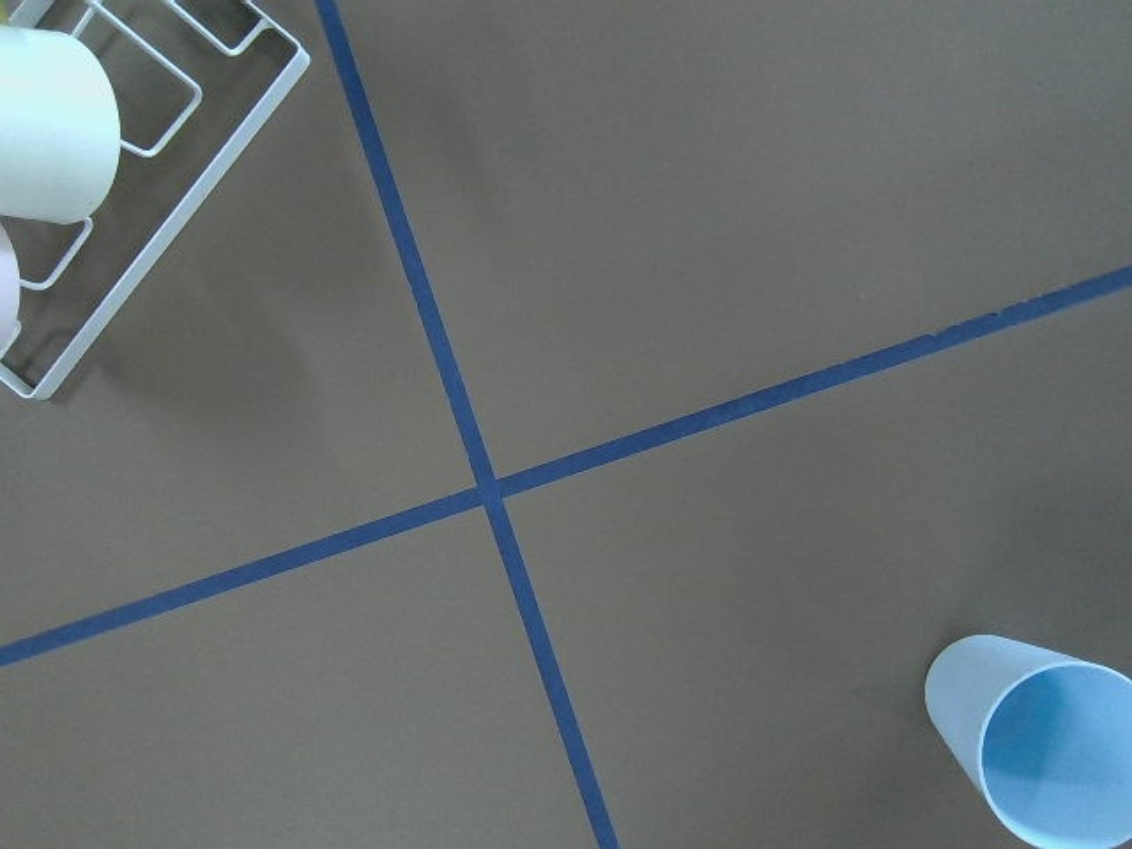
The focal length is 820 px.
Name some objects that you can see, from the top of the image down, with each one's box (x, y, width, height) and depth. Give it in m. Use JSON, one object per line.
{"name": "white mug", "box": [0, 27, 120, 198], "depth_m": 0.312}
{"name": "white mug", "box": [0, 225, 21, 131], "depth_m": 0.335}
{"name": "light blue cup", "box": [925, 635, 207, 214], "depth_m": 0.388}

